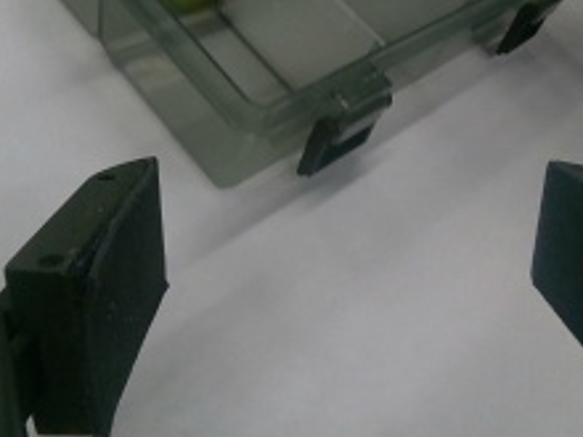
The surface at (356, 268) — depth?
About 17.1 centimetres.
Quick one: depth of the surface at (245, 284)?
About 15.8 centimetres.
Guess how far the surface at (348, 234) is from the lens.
About 17.6 centimetres.
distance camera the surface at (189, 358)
About 14.4 centimetres.
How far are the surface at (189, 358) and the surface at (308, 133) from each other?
About 7.1 centimetres.
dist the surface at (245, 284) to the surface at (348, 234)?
About 3.7 centimetres.
